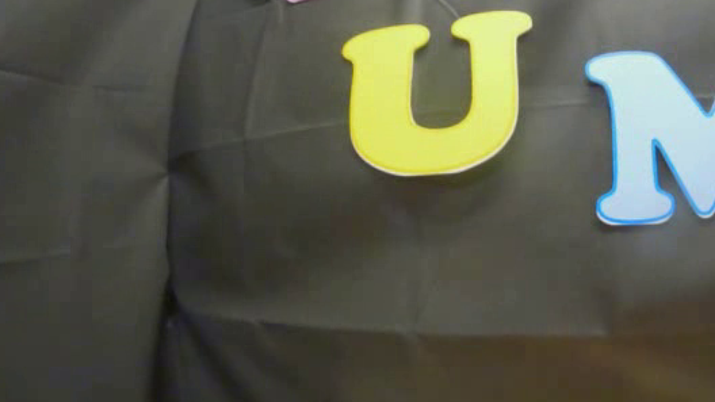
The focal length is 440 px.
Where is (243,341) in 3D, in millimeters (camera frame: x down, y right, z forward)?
(324, -260, 863)

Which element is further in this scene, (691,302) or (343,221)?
(343,221)

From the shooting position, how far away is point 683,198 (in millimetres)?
520

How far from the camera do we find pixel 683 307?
49.8cm

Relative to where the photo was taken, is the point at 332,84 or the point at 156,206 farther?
the point at 156,206

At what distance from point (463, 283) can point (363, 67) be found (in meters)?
0.510

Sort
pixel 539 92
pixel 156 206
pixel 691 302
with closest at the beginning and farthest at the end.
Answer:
pixel 691 302, pixel 539 92, pixel 156 206

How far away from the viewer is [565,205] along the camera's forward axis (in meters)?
0.609

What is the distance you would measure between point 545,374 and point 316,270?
458 millimetres

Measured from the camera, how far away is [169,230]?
1.024 meters

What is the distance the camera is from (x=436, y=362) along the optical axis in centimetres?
66.7

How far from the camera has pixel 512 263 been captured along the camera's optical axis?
634 mm

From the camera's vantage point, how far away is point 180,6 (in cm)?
119.4

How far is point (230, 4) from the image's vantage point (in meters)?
1.111

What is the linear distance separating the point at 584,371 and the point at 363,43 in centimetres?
80.7

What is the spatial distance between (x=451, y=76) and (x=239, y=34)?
62.6 cm

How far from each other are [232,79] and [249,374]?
2.526ft

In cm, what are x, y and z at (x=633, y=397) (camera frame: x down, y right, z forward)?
(35.3, 42.3, 51.5)

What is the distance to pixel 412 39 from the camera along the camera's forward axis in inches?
31.36

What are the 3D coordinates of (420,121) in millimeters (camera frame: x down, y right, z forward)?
(-166, 108, 773)

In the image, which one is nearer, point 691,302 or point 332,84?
point 691,302

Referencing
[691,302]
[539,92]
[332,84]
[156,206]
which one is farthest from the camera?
[156,206]

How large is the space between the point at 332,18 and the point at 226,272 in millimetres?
669
